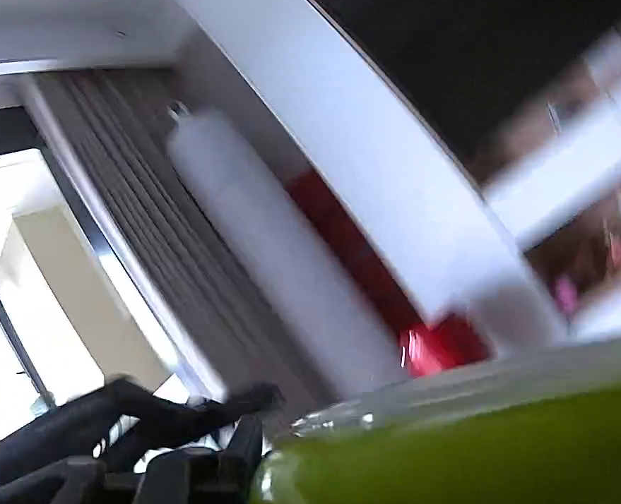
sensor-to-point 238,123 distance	8.2 feet
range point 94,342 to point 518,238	7.4 feet
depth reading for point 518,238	5.6 feet
